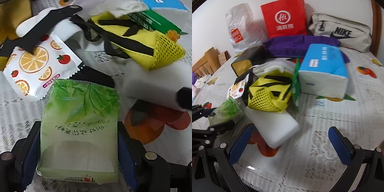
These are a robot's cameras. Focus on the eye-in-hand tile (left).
the green tissue pack at pixel column 81, row 125, width
Give it in inches.
2.0 inches

Looking at this photo, what's the depth of the fruit-print wipes packet at pixel column 39, row 67 (inches)?
Approximately 5.7 inches.

How far from the camera would you say the green tissue pack at pixel column 81, row 125 is (inches)?
About 4.0 inches from the camera.

